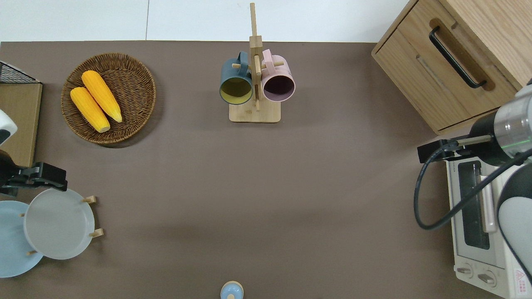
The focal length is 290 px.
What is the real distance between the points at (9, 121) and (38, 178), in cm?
10.7
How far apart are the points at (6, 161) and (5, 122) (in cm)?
7.9
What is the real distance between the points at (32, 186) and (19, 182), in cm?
1.9
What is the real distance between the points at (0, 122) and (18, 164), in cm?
11.9
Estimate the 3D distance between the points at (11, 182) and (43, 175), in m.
0.05
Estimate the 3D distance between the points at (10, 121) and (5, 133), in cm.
1.7
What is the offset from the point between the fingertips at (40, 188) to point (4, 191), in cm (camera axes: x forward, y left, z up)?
-3.0, 4.0, 0.0
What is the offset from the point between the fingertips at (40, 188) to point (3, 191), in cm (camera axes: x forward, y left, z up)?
-3.2, 4.1, 0.0
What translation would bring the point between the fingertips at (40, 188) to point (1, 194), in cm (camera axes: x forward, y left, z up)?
-3.6, 4.0, -0.5
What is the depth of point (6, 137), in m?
0.40
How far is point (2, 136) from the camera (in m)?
0.39
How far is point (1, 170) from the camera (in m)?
0.42
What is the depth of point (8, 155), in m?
0.44
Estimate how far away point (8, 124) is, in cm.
38.9
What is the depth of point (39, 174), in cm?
45.7
